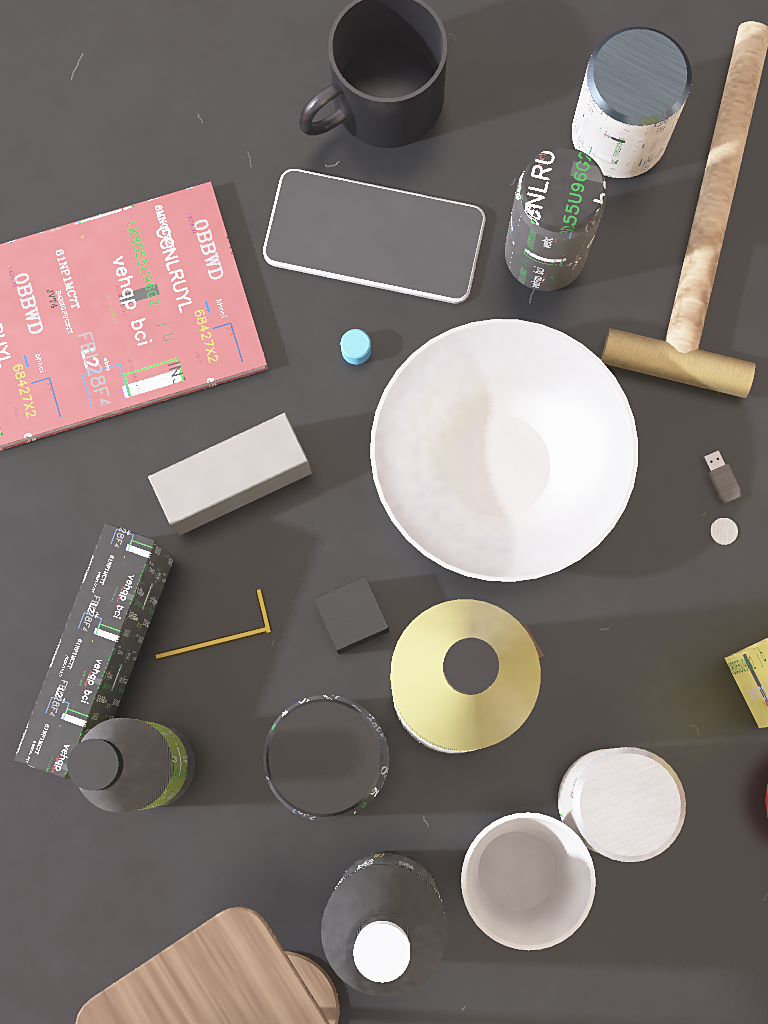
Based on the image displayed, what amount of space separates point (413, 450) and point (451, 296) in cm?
12.4

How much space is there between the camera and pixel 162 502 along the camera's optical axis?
113.5 centimetres

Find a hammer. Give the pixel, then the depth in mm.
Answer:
(705, 245), 1188 mm

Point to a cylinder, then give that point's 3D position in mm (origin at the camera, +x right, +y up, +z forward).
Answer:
[356,346], at (-20, 123, 1184)

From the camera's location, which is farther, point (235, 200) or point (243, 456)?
point (235, 200)

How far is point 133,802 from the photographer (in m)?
1.005

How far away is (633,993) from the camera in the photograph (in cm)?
112.8

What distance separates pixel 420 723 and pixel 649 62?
51.0 centimetres

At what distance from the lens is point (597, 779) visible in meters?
1.043

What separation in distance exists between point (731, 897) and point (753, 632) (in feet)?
0.625

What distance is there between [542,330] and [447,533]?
162 millimetres

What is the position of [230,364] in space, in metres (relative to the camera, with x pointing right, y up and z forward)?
(-0.115, 0.110, 1.189)

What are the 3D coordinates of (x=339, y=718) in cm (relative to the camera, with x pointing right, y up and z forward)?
(-2.9, -13.4, 103.4)

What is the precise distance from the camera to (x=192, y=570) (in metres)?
1.179

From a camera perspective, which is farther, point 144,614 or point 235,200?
point 235,200

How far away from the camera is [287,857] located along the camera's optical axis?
3.758 ft

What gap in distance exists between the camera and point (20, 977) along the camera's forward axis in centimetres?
113.4

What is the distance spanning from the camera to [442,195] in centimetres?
122.3
